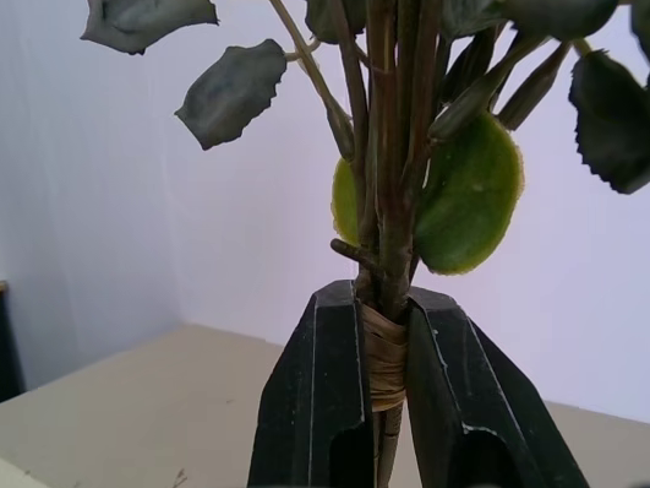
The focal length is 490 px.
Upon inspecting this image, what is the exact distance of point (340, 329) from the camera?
0.08 meters

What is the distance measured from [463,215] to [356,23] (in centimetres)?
3.9

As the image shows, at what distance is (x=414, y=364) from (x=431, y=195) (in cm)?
3.1

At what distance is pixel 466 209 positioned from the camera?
0.291 feet

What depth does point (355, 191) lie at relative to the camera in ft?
0.32

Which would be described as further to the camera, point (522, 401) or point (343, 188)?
point (343, 188)

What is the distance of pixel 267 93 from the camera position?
97mm

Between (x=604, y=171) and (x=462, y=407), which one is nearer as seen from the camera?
(x=462, y=407)

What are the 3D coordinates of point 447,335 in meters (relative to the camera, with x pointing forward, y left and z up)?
(0.078, -0.020, -0.015)

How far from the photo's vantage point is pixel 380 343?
90mm

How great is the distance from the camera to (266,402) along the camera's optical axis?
2.53 inches

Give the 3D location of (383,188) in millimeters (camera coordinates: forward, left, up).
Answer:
(87, -11, 10)

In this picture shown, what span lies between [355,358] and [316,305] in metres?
0.02

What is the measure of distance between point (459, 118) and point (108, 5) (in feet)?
0.25

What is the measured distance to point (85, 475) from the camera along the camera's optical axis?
52.1cm

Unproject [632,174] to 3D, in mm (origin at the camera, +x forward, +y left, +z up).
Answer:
(80, -52, 12)

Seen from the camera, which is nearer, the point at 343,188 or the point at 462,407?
the point at 462,407

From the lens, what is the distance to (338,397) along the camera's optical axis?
6.1cm

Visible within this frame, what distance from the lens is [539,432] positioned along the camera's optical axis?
0.200ft
